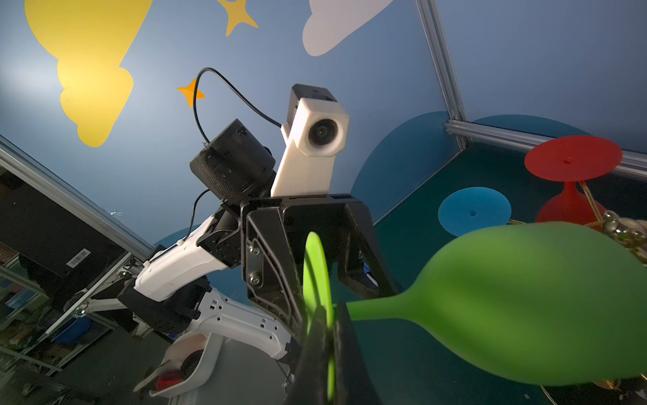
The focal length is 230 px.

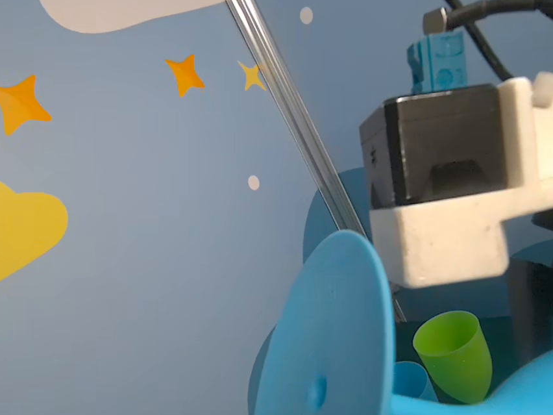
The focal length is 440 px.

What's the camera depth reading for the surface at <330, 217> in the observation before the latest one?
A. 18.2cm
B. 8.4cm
A
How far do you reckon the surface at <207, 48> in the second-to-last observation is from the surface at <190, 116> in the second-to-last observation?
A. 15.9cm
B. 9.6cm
A
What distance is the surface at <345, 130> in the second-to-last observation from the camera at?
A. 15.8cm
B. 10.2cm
A
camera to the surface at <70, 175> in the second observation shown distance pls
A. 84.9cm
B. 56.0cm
B
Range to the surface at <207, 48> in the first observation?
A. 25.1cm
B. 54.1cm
B
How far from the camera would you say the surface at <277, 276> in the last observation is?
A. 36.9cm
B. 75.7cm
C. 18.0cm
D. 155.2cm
B
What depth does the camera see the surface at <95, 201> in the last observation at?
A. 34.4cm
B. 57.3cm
B
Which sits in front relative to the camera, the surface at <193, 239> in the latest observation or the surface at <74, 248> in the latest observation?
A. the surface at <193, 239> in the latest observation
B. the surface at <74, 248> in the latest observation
B
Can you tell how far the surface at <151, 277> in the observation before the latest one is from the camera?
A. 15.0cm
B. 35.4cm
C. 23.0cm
B
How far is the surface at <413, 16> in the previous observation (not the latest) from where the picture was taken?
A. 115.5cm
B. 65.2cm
B
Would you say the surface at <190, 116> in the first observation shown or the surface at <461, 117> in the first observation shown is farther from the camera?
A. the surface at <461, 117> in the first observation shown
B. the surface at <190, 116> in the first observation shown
A
